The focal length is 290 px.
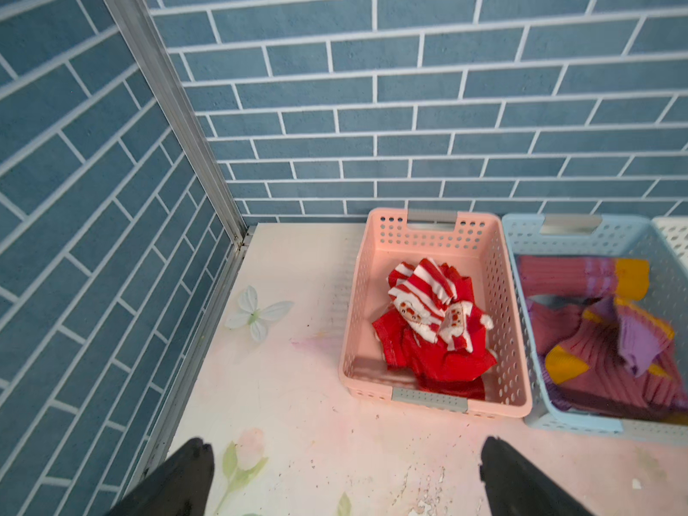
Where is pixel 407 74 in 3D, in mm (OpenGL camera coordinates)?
(90, 242, -422)

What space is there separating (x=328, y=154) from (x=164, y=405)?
0.475 m

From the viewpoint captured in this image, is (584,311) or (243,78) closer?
(584,311)

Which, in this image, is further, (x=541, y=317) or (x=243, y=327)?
(x=243, y=327)

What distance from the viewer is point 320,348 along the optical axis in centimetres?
44.6

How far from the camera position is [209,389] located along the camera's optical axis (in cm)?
42.2

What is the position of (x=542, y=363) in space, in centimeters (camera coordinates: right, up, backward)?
(27.1, -13.6, -38.4)

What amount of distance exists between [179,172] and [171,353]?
0.952 feet

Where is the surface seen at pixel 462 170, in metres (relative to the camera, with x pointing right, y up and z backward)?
(0.208, 0.142, -0.514)

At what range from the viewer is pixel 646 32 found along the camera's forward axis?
354 mm

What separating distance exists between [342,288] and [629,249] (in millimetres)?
457

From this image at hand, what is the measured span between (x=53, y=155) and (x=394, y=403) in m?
0.489

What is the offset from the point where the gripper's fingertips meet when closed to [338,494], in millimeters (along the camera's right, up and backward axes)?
(-8, -205, -234)

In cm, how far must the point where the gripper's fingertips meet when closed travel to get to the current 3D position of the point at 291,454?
32.6

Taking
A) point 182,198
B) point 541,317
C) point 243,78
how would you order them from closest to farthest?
1. point 541,317
2. point 243,78
3. point 182,198

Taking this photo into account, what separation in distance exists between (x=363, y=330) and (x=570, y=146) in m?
0.427

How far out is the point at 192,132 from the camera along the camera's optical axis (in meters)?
0.506

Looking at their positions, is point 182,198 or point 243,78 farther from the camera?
point 182,198

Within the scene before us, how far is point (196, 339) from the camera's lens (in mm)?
514

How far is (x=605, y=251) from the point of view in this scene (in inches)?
18.53

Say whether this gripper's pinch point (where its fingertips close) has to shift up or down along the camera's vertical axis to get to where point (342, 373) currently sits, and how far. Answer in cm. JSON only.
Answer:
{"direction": "down", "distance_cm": 7.2}

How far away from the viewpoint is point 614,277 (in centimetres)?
41.2

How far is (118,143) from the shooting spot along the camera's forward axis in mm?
401

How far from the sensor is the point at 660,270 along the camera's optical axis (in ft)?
1.286

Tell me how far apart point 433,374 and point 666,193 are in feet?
1.719

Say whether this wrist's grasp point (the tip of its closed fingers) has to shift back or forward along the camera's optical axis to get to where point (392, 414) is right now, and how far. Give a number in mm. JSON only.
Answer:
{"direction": "forward", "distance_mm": 283}

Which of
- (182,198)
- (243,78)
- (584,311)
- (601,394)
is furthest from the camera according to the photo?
(182,198)
